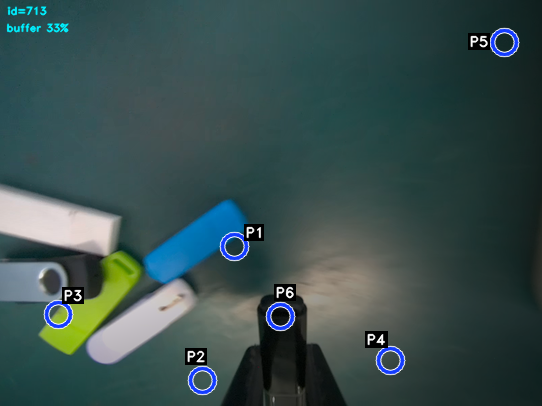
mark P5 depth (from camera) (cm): 11.0
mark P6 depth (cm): 7.9
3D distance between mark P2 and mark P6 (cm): 10.0
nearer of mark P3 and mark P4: mark P3
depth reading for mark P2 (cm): 14.0
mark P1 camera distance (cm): 12.6
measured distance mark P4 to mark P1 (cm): 12.6
